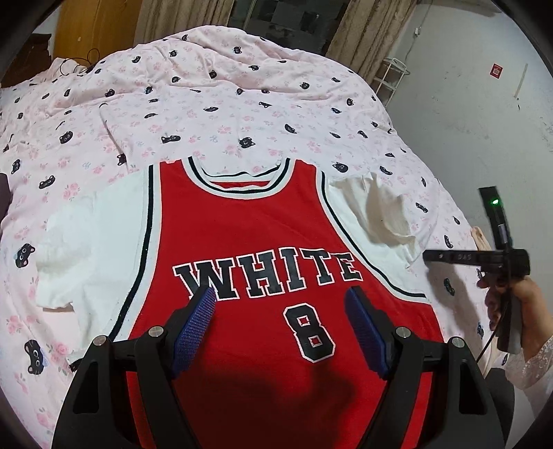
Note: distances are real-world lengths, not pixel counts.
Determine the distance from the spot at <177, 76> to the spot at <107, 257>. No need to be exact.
Roughly 609 mm
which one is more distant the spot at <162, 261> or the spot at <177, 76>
The spot at <177, 76>
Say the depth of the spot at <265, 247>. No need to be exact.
Roughly 188 mm
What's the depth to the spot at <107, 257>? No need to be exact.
Roughly 145 mm
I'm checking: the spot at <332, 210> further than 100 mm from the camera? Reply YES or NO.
YES
